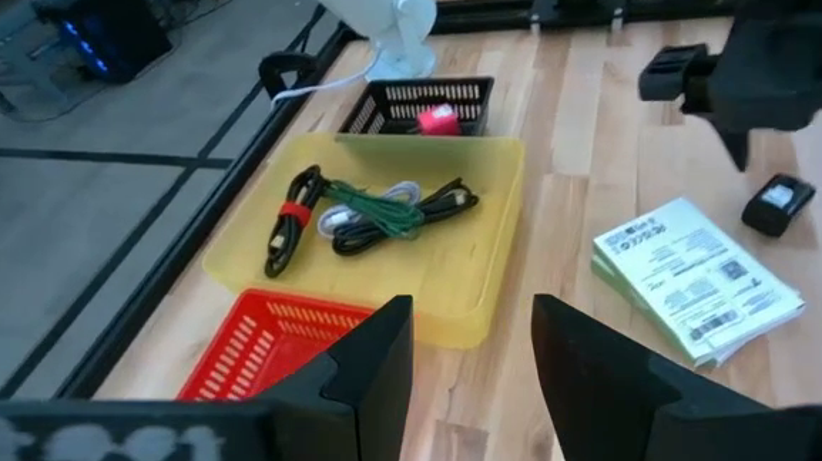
<question>Pulling the red basket at (281, 326) toward the side edge of the photo it's farthest from: right or left?</question>
<answer>right</answer>
<question>Sorting detections by x descending, would the red basket at (281, 326) come before or after an object sitting exactly at the image centre?</question>
<answer>after</answer>
